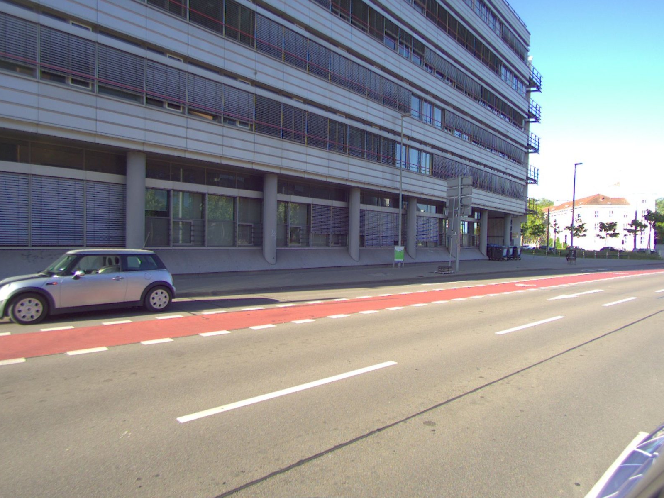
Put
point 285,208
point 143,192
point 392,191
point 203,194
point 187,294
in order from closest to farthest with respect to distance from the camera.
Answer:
point 187,294
point 143,192
point 203,194
point 285,208
point 392,191

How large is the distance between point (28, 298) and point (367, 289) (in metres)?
9.87

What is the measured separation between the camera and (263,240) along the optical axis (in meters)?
18.8

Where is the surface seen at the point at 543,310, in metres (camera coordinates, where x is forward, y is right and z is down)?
(10.04, 5.03, 1.41)

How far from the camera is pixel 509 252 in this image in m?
36.4

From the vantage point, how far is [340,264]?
21.5m

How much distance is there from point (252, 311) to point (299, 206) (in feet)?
39.6

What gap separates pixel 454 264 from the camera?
27204 millimetres

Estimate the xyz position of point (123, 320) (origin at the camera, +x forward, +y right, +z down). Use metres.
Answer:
(8.03, -4.15, 1.37)

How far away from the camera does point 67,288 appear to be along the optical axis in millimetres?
8036

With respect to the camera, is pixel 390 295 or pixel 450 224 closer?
pixel 390 295

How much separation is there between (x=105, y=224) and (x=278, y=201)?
8014 mm

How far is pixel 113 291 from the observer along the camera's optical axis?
8.63 meters

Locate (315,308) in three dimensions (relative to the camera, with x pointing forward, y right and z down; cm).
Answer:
(1006, -41, 138)

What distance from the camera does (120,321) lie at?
8.01 meters

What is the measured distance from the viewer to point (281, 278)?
52.5 ft

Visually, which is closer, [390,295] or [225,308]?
[225,308]

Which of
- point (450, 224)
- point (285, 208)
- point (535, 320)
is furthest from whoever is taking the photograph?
point (450, 224)

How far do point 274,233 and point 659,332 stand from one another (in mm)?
13807

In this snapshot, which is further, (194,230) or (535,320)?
(194,230)

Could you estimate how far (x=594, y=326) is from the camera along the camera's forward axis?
8.00m

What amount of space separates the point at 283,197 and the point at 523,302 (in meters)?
11.6

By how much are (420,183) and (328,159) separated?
339 inches
